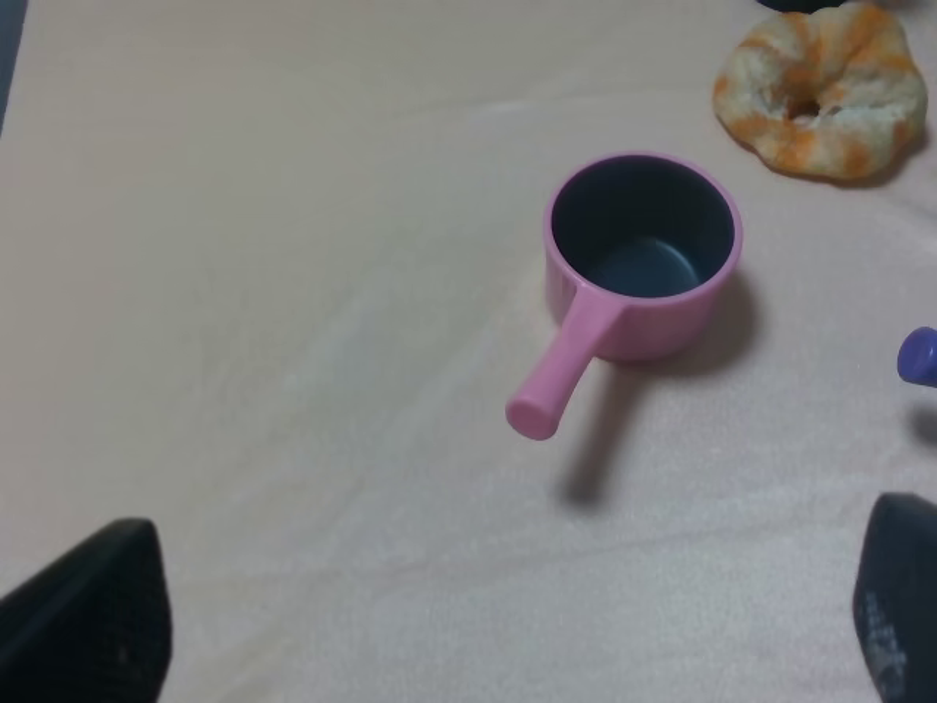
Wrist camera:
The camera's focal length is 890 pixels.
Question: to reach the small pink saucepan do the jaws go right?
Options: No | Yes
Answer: Yes

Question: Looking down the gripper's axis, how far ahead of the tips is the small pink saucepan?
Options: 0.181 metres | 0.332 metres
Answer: 0.332 metres

